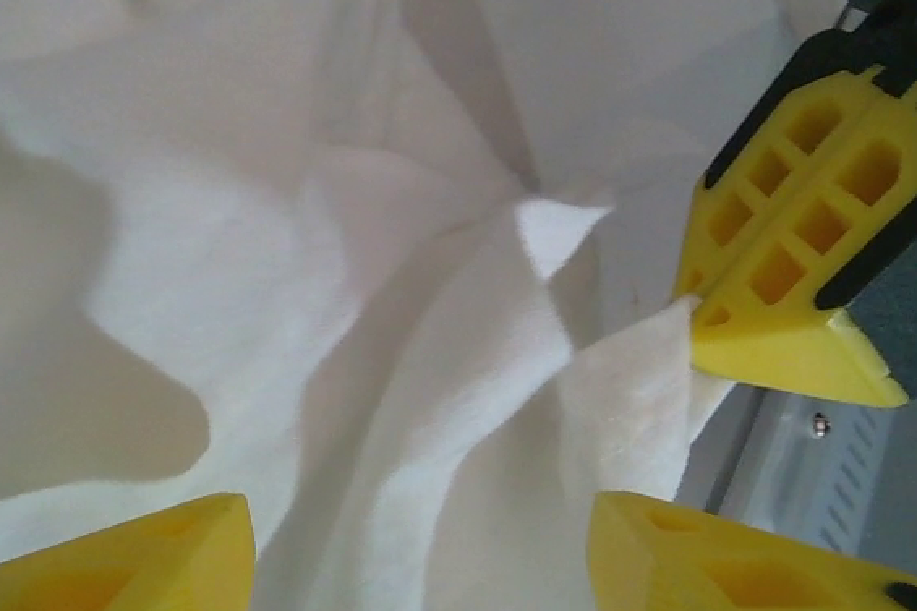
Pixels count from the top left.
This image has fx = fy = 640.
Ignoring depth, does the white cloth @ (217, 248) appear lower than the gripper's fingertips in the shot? No.
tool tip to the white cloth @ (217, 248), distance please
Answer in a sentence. The distance from the fingertips to the white cloth is 0.090 meters.
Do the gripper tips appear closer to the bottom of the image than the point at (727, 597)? No.
